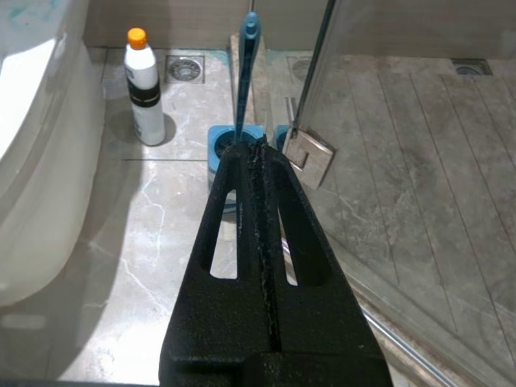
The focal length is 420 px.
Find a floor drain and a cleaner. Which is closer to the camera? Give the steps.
Floor drain: at (185, 66), depth ~ 109.2 cm
Cleaner: at (139, 59), depth ~ 75.8 cm
Compare the depths: 75.8 < 109.2
Closer: cleaner
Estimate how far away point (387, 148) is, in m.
0.47
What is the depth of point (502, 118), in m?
0.37
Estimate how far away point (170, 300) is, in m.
0.76
